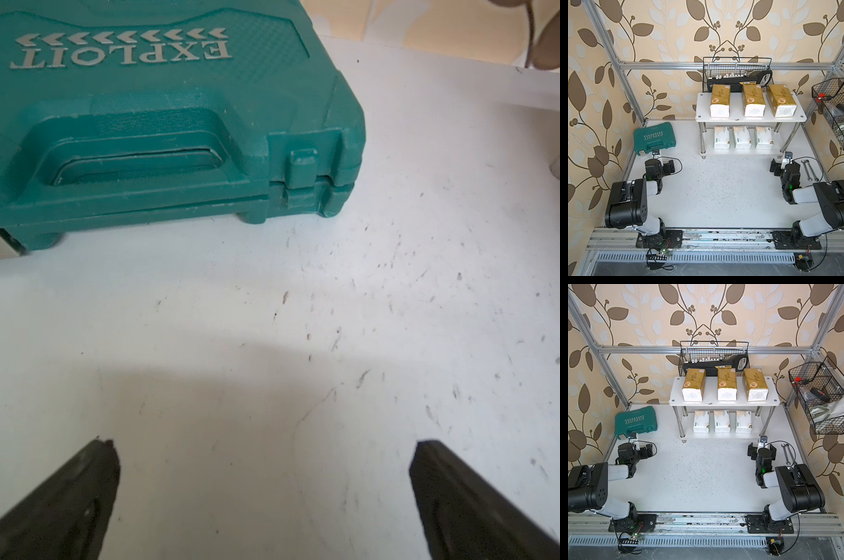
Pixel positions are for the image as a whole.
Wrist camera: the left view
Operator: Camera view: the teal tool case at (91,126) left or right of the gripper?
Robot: From what I can see, left.
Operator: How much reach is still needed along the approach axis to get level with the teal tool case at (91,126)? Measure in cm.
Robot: Roughly 11.2 centimeters.
